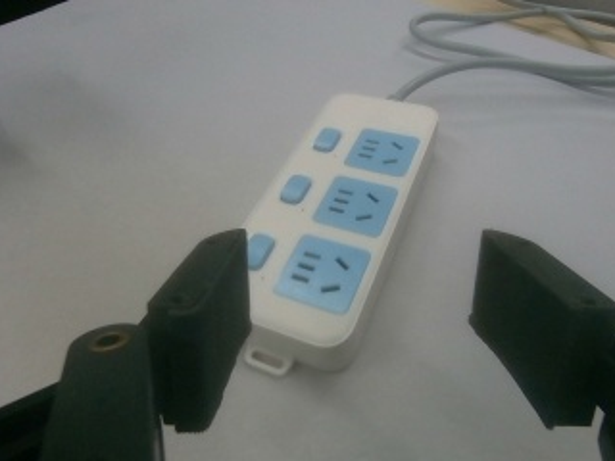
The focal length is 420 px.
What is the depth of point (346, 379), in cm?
18.4
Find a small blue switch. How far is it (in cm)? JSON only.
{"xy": [327, 139], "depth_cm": 23.9}
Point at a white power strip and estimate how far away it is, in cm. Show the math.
Pixel: (325, 223)
Opposite edges: (256, 205), (391, 256)
Size in pixels = √((391 − 256)² + (256 − 205)²) = 144 px
Real size ≈ 7.2 cm
Distance from the camera = focal length × real size ÷ size in pixels = 420 × 7.2 ÷ 144 = 21.0 cm
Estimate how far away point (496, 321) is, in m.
0.091
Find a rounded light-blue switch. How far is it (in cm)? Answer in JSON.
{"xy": [296, 187], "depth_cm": 21.6}
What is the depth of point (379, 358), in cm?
19.0
